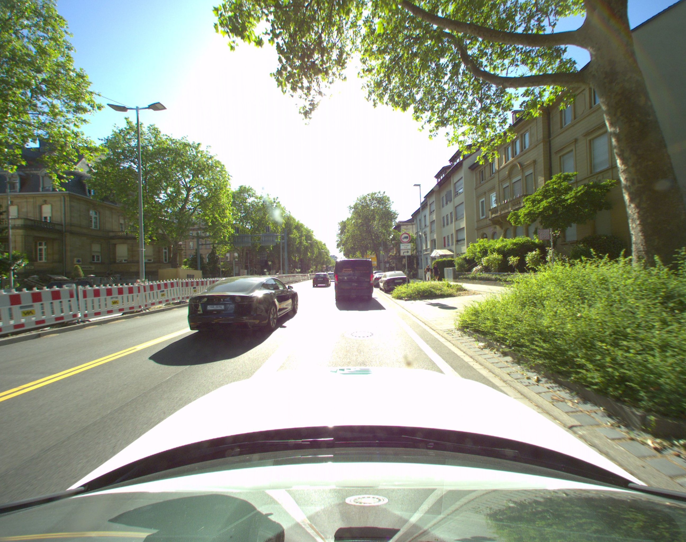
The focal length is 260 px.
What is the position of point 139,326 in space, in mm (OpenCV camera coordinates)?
(-6165, 1652, 7582)

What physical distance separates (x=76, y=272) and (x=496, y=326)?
35463 mm

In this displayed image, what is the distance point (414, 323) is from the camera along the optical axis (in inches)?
293

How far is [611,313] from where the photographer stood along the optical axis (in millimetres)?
3225

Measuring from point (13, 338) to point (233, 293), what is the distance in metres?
5.03

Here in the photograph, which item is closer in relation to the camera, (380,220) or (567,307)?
(567,307)

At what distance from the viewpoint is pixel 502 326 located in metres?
4.59

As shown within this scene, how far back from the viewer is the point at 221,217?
95.7 feet

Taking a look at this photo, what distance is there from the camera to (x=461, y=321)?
5.96 metres

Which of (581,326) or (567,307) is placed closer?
(581,326)

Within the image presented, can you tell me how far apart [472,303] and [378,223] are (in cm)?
5061

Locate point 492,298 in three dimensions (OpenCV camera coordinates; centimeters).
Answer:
(311, 61, 551)

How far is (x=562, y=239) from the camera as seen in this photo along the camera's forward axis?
16521 millimetres

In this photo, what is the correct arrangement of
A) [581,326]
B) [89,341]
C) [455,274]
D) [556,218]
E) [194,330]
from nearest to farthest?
[581,326] → [194,330] → [89,341] → [556,218] → [455,274]

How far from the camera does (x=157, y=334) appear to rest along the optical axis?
6511mm

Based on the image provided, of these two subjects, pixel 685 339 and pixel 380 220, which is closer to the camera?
pixel 685 339

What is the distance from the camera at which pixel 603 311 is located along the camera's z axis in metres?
3.53

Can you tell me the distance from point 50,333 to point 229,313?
502 centimetres

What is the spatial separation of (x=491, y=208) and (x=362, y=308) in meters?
17.5

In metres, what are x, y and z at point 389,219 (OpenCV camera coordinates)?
(8.43, -10.01, 52.36)

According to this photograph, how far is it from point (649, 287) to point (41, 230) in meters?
42.2

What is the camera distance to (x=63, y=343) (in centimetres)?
572

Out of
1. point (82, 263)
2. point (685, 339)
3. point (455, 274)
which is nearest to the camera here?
point (685, 339)
